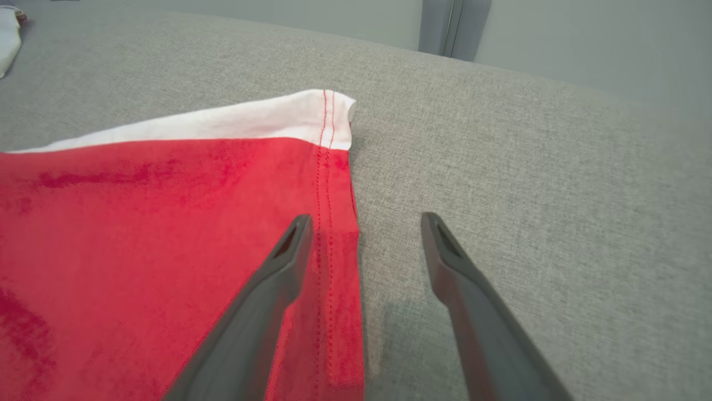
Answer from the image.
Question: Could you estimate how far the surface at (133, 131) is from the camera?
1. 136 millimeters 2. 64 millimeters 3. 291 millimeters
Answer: 1

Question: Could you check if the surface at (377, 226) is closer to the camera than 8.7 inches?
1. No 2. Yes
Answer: 2

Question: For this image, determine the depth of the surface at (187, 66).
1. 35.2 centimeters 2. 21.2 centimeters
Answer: 2

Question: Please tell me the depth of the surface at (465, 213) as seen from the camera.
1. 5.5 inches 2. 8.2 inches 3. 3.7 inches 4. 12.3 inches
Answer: 1

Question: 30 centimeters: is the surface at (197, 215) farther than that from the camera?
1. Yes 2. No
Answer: 2

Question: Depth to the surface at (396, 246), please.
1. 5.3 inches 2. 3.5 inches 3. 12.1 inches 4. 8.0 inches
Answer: 1

